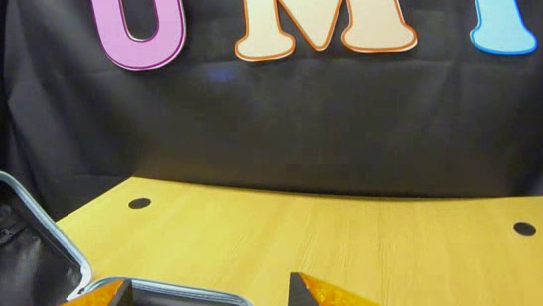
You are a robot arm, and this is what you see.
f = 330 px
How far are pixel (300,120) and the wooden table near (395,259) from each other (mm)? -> about 367 mm
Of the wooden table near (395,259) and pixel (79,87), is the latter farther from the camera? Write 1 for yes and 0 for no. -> 1
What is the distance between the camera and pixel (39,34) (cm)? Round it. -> about 66 cm
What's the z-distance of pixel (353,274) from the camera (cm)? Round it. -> about 46 cm
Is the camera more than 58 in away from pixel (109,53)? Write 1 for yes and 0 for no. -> 0
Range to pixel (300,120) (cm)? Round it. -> about 67 cm
